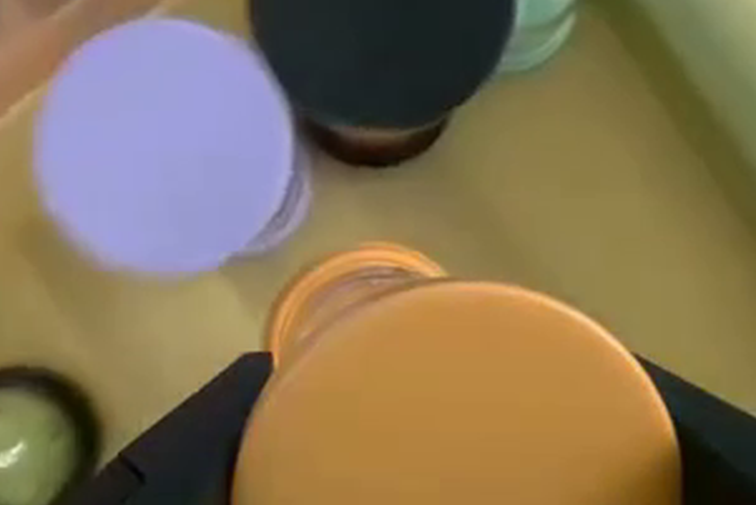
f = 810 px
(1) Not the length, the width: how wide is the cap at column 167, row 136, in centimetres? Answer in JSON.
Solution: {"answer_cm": 4.4}
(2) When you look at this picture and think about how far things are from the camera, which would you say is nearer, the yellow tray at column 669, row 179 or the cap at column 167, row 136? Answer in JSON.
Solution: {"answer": "cap"}
